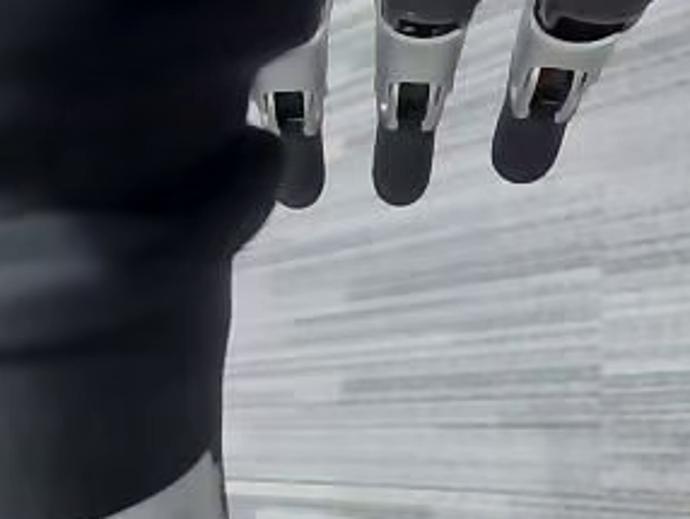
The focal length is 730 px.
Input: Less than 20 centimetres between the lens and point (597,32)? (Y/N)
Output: Y
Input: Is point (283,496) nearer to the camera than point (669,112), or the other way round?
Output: Point (669,112)
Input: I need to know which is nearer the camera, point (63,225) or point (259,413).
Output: Point (63,225)
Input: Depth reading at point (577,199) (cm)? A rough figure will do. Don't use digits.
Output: Sixty-seven centimetres
